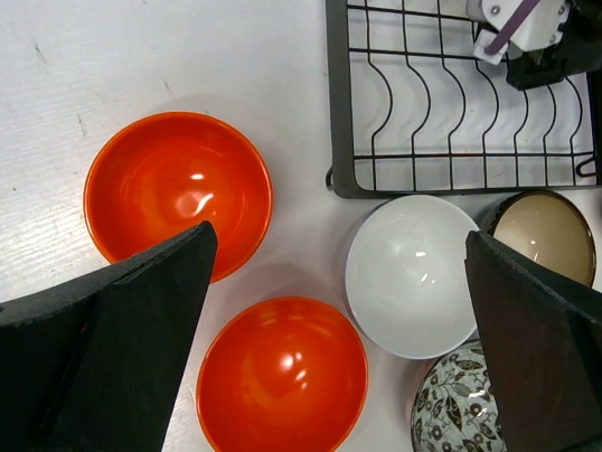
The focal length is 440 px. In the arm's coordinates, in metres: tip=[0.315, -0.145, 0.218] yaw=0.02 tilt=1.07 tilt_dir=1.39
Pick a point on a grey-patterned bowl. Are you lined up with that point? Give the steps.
Grey-patterned bowl: at (453, 418)
Spot straight below the gripper: (259, 247)
Error right in the image ≈ 0.170 m
Error up in the image ≈ -0.144 m
Image right, in the arm's axes = (cos(yaw), sin(yaw)) = (cos(0.02), sin(0.02)) = (1.000, 0.020)
Image up, in the arm's axes = (-sin(yaw), cos(yaw)) = (-0.020, 1.000)
Move = error right × image right + error up × image up = 0.170 × (1.000, 0.020) + (-0.144) × (-0.020, 1.000) = (0.173, -0.141) m
New position = tip + move = (0.315, -0.145) + (0.173, -0.141) = (0.488, -0.286) m
Distance to move = √(0.173² + (-0.141)²) = 0.223 m
Lined up (within 0.02 m)? 0.223 ≥ 0.02, so no
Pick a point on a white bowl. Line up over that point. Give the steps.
White bowl: at (406, 281)
Spot straight below the gripper: (259, 247)
Error right in the image ≈ 0.126 m
Error up in the image ≈ -0.028 m
Image right, in the arm's axes = (cos(yaw), sin(yaw)) = (cos(0.02), sin(0.02)) = (1.000, 0.020)
Image up, in the arm's axes = (-sin(yaw), cos(yaw)) = (-0.020, 1.000)
Move = error right × image right + error up × image up = 0.126 × (1.000, 0.020) + (-0.028) × (-0.020, 1.000) = (0.127, -0.025) m
New position = tip + move = (0.315, -0.145) + (0.127, -0.025) = (0.442, -0.170) m
Distance to move = √(0.127² + (-0.025)²) = 0.129 m
Already lined up (within 0.02 m)? 0.129 ≥ 0.02, so no
